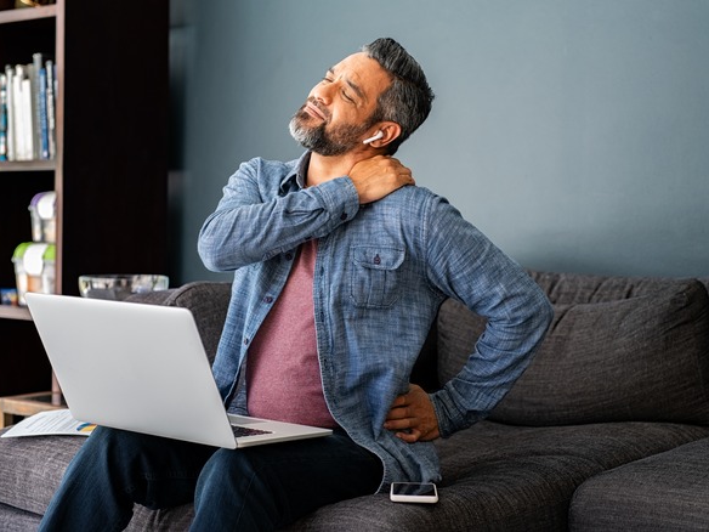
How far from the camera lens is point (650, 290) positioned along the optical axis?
8.30ft

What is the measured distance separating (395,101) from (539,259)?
48.4 inches

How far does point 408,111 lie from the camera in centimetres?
196

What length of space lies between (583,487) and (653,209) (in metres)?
1.20

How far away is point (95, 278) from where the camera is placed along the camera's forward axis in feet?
10.1

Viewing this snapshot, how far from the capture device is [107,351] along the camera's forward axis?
1647 mm

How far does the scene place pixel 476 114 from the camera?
3180 millimetres

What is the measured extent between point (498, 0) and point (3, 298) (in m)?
1.88

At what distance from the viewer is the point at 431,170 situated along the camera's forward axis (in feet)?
10.8

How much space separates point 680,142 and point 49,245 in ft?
6.46

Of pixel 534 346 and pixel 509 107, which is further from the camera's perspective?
pixel 509 107

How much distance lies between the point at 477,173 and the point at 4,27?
5.55 ft

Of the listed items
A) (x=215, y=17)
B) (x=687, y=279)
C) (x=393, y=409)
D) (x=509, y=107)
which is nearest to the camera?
(x=393, y=409)

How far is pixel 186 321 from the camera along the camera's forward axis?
1.52 meters

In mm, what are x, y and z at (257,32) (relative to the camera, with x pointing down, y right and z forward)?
(-776, -320, 3639)

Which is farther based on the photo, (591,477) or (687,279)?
(687,279)

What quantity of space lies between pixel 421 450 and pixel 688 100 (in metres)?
1.44

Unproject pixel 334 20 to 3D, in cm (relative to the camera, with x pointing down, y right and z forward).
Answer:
(-78, -6, 345)

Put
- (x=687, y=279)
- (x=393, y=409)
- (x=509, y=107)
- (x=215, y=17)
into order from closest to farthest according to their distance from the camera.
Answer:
(x=393, y=409), (x=687, y=279), (x=509, y=107), (x=215, y=17)

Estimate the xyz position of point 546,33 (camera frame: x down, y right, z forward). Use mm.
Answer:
(-646, 535, 3039)

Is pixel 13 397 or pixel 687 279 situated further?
pixel 13 397

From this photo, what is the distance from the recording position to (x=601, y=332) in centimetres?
245

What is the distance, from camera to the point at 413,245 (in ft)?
6.07
